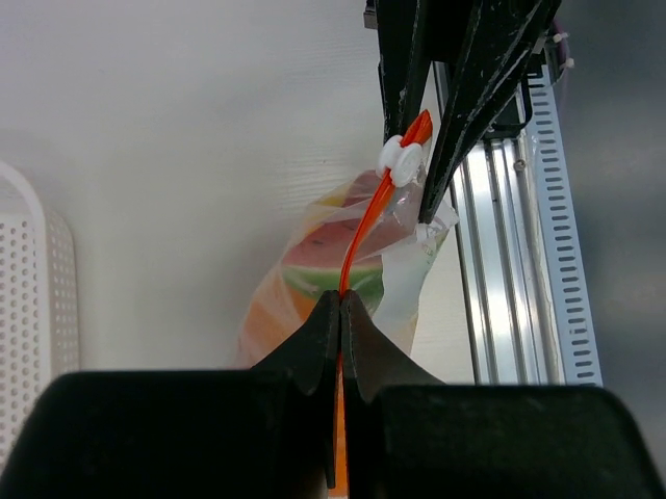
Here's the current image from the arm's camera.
* **pixel <467, 55> depth (from camera):** 13 cm
* **estimated depth of pixel <432, 295>:** 42 cm
* **pixel <58, 240> depth:** 36 cm
* **direct distance pixel <58, 240>–pixel <432, 295>:** 36 cm
* **sensor-to-pixel <7, 271> distance:** 39 cm
* **viewer distance to pixel <10, 240>:** 40 cm
* **point-to-point distance pixel <160, 230>–pixel <7, 271>:** 15 cm
* **pixel <160, 230> camera distance:** 41 cm
